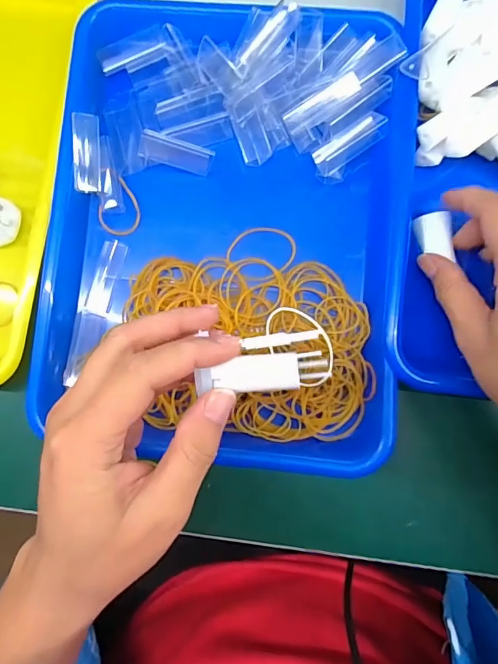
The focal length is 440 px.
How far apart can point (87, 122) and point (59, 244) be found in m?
0.09

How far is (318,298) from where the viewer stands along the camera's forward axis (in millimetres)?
326

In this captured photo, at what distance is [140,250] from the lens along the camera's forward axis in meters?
0.33

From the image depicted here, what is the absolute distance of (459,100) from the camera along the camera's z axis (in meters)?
0.30

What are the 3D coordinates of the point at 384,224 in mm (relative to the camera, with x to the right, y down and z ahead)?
(94, -76, 311)

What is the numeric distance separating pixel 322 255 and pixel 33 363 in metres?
0.23

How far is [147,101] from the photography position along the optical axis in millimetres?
326

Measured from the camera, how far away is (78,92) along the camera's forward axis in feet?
1.03

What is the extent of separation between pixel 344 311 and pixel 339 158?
11.3cm

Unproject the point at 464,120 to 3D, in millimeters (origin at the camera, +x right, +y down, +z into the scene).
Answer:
(147, -145, 304)

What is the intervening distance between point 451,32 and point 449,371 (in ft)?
0.79

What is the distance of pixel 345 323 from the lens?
32.5cm

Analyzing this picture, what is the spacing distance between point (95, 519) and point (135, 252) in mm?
193

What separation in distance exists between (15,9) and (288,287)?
1.461ft

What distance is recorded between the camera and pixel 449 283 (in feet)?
0.98

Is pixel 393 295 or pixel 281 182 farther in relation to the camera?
pixel 281 182

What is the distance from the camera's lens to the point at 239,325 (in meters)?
0.32

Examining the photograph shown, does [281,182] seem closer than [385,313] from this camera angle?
No

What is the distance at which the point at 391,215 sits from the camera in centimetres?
30.9

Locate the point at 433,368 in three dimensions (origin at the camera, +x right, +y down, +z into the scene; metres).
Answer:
(0.121, 0.023, 0.306)
